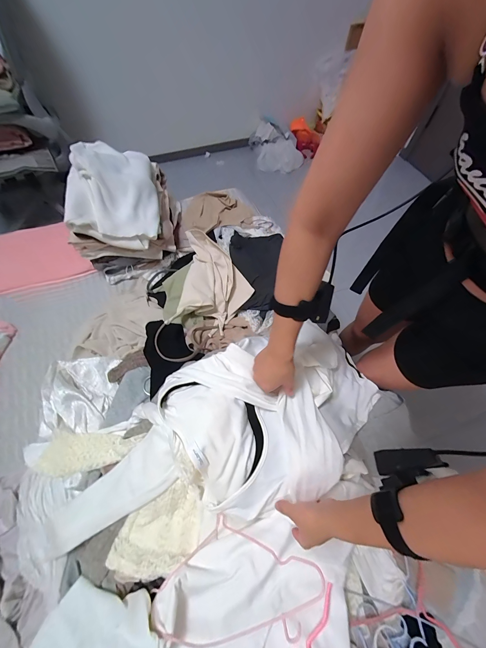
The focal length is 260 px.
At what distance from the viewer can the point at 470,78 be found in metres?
0.194

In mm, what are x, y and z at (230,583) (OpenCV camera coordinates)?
(-22, 455, 460)

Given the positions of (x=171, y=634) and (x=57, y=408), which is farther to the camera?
(x=57, y=408)

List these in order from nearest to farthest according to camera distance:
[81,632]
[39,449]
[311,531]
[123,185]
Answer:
[311,531], [81,632], [39,449], [123,185]

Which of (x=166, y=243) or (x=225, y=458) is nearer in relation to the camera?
(x=225, y=458)

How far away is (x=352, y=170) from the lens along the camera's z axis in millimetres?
262

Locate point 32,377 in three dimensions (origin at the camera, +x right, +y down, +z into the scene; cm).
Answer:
(-57.8, 14.8, 71.8)

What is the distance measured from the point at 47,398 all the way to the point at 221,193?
89.4 cm

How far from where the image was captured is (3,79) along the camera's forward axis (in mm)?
948

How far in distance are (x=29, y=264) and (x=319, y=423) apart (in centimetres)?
98.2

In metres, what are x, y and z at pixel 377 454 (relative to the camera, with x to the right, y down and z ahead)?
(0.181, 0.176, 0.352)

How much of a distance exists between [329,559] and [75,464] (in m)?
0.535

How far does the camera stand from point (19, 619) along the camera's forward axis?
49.7cm

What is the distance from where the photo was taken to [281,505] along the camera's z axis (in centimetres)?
44.8

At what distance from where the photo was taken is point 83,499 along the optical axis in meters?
0.523

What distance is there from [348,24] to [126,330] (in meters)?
2.283

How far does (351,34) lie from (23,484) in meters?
2.678

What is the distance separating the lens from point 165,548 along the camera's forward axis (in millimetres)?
490

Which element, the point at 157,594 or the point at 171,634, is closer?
the point at 171,634

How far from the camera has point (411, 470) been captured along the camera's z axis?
0.316 m

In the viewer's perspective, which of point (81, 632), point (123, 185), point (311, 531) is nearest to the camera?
point (311, 531)

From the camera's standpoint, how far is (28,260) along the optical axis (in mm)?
843

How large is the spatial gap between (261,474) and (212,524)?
0.477 feet
